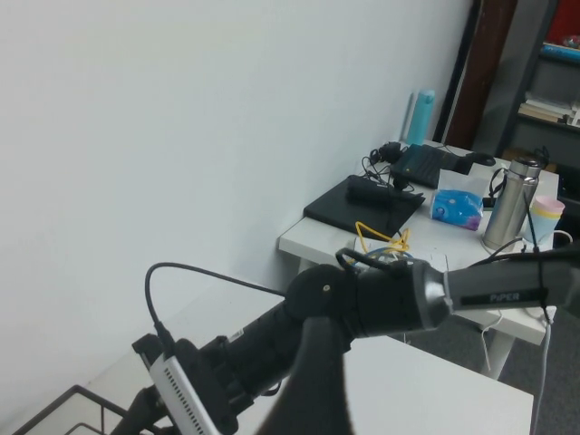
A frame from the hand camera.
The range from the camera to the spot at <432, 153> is 7.2 ft.
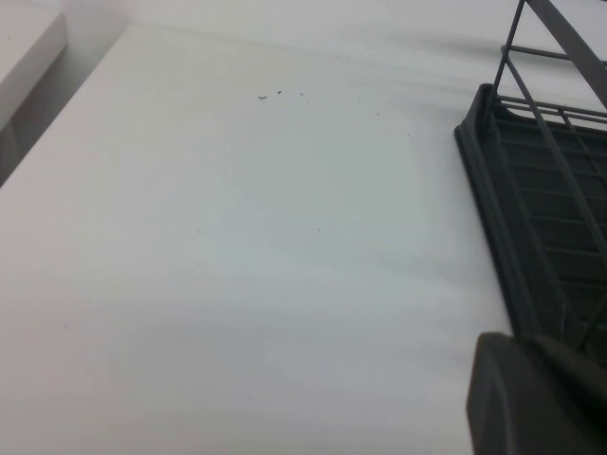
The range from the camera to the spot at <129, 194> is 1.2 ft.
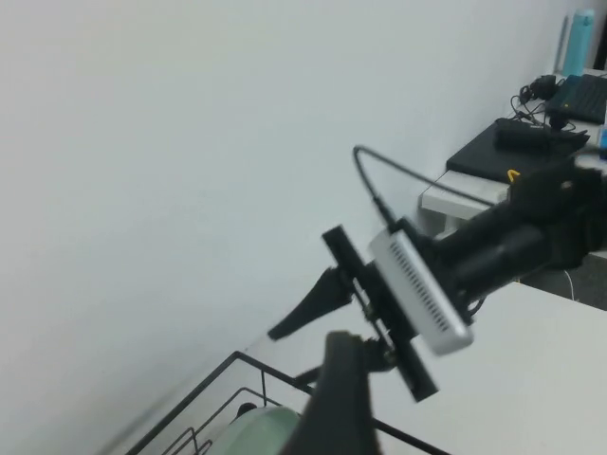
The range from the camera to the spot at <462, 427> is 2.5 ft.
